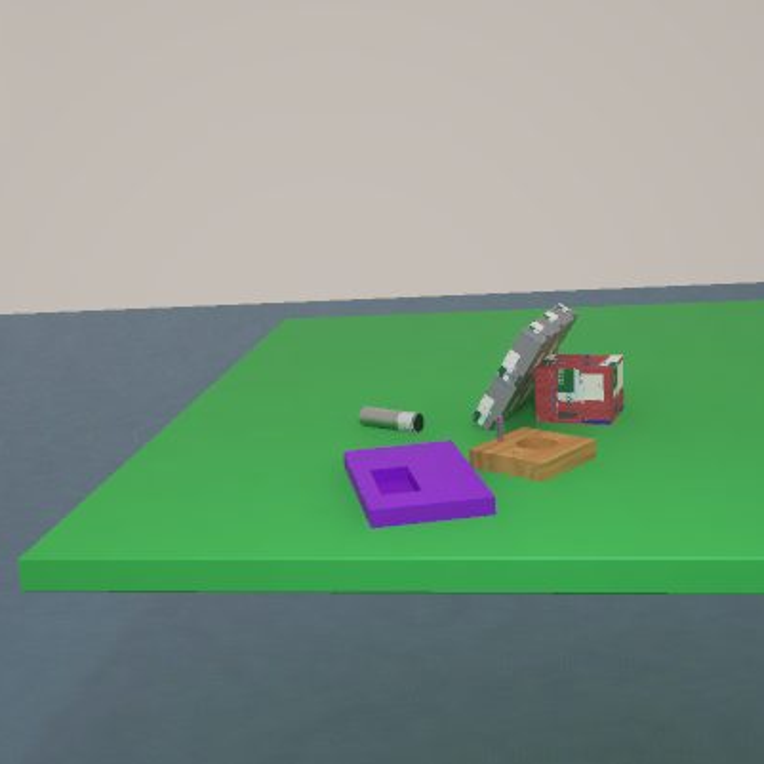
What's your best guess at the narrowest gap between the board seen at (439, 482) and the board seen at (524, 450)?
~0.8 centimeters
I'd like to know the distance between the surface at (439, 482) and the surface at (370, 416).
~24.7 centimeters
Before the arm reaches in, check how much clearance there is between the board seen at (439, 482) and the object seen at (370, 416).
~8.4 centimeters
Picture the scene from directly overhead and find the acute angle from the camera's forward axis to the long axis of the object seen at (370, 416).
~53 deg
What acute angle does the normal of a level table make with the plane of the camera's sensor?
~14 deg
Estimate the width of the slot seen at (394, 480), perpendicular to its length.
~3.5 centimeters
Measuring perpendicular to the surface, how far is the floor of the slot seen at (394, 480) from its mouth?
~1.3 centimeters
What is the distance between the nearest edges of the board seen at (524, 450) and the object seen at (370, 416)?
~11.4 centimeters
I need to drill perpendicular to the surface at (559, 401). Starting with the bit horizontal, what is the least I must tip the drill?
~0 deg
